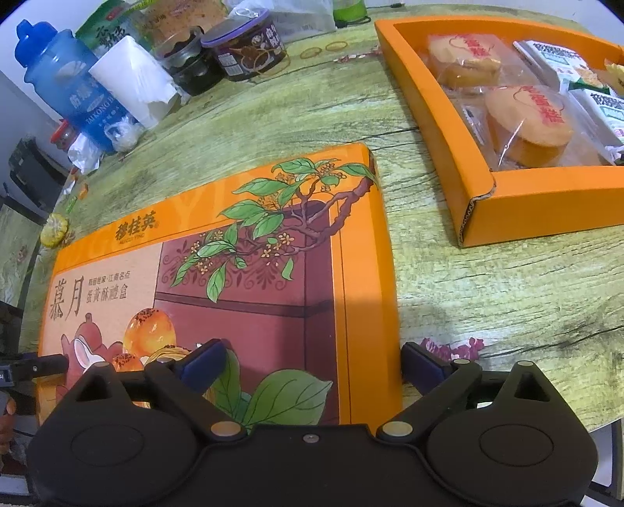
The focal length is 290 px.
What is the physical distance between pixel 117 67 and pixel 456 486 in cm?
49.9

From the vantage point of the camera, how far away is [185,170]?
27.8 cm

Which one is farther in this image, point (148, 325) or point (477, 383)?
point (148, 325)

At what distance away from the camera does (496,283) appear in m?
0.148

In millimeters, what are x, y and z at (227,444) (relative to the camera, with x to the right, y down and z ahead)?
(-17, 35, 50)

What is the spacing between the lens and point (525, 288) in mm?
140

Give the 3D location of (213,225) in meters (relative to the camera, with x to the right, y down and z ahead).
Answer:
(-0.052, -0.025, 0.147)

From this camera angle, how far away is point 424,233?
0.174 metres

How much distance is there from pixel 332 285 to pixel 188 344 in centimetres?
7.5

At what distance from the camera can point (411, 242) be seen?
0.575 feet

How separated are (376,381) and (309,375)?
0.027 metres

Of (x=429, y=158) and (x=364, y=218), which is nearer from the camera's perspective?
(x=364, y=218)

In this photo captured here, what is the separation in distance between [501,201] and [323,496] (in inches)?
5.38

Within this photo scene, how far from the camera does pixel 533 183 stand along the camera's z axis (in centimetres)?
10.8

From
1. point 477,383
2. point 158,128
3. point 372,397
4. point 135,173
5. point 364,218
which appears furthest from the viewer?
point 158,128

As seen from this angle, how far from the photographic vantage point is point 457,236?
0.545 ft

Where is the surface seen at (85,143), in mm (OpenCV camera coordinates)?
(-405, -232, 366)

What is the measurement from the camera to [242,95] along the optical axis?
30.9cm

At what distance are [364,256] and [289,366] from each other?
5.5cm

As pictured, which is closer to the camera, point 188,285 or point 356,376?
point 356,376

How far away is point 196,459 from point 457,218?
0.536 ft

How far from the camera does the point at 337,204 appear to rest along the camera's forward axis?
131 mm

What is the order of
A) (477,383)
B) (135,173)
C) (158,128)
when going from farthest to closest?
(158,128) → (135,173) → (477,383)
